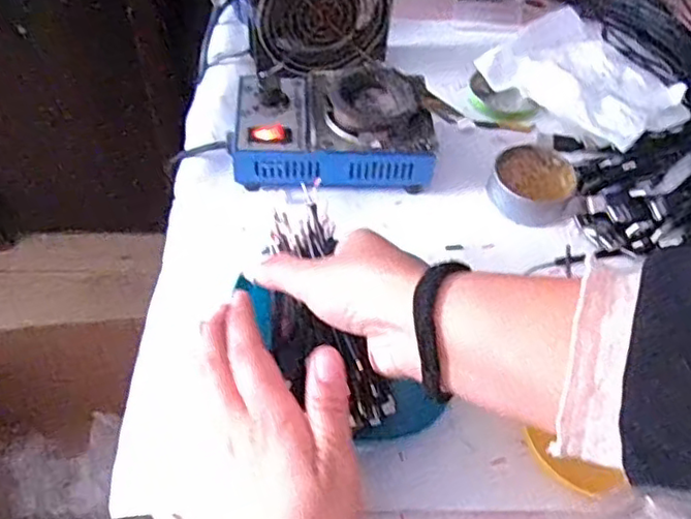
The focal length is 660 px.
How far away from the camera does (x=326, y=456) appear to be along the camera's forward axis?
0.313m

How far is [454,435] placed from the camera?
1.302 feet

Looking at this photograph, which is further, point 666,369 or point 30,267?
point 30,267

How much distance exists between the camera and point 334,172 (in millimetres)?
498

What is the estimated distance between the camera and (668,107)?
1.982ft

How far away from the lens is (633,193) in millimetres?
506

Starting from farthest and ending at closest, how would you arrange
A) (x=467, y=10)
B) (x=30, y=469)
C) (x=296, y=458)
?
(x=30, y=469) → (x=467, y=10) → (x=296, y=458)

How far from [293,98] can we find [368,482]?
297 millimetres

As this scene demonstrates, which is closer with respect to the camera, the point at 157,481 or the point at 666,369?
the point at 666,369

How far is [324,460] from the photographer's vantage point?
0.311 meters

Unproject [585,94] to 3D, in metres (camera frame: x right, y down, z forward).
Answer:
(0.209, -0.143, 0.572)

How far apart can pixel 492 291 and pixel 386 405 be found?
13.4 centimetres

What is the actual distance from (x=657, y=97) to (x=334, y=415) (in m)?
0.471

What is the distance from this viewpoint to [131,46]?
807 millimetres

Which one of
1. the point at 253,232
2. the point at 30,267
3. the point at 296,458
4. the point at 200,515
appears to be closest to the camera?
the point at 296,458

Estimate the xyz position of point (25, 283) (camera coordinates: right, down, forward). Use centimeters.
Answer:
(-54.0, 4.1, 114.3)

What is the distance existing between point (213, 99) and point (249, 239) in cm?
15.3

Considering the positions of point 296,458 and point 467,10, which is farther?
point 467,10

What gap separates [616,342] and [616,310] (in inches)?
0.50

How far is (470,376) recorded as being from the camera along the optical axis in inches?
11.59

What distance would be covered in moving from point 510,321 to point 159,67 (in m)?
0.680

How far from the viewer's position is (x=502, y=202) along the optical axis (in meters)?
0.514

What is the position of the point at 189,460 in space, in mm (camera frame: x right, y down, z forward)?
(-89, 115, 385)
